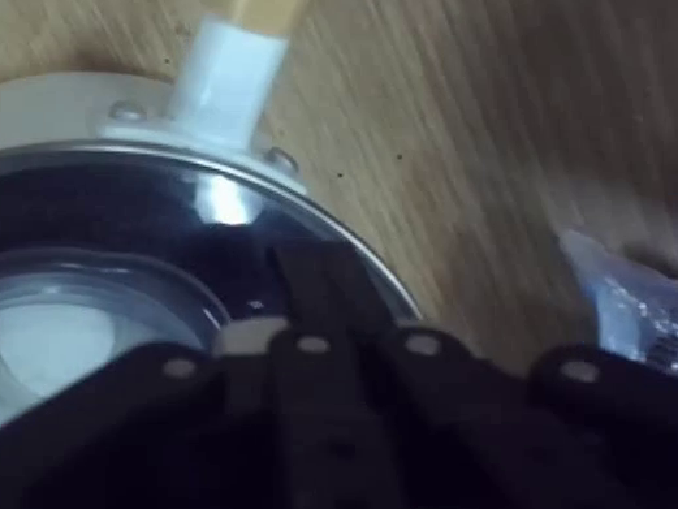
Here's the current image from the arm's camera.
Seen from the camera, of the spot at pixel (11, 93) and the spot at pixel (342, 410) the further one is the spot at pixel (11, 93).
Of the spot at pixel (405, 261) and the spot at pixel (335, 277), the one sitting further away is the spot at pixel (405, 261).
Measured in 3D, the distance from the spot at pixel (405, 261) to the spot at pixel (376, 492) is 8.2 inches.
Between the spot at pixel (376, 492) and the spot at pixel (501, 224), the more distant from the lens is the spot at pixel (501, 224).
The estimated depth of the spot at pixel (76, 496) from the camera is 3.9 inches.
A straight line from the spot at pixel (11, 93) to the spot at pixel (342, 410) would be 6.3 inches long.
